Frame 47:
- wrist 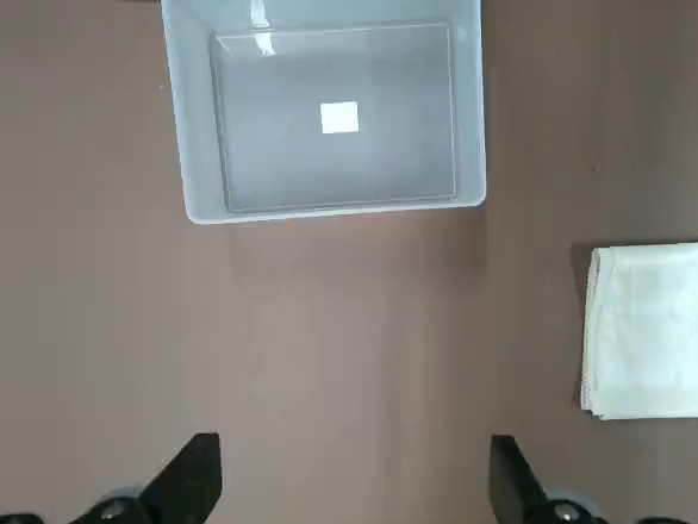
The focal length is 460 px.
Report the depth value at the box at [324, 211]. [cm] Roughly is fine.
Maybe 51cm.

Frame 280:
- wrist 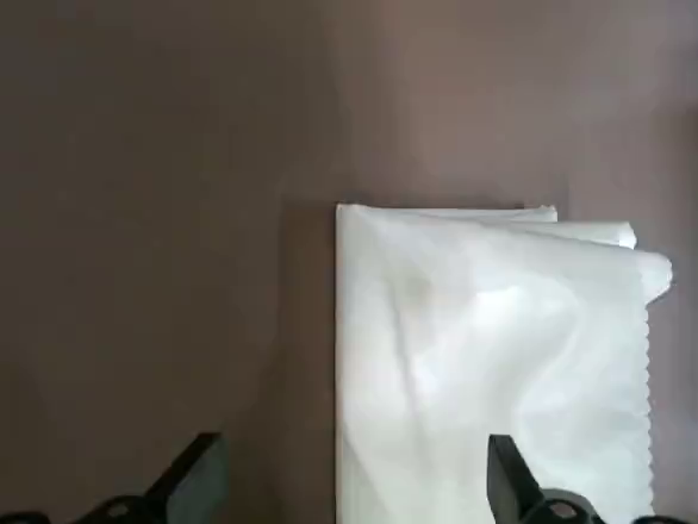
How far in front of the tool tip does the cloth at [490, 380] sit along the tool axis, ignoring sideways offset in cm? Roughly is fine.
Roughly 6cm ahead of the tips.

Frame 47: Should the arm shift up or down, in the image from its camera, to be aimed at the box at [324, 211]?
In the picture, up.

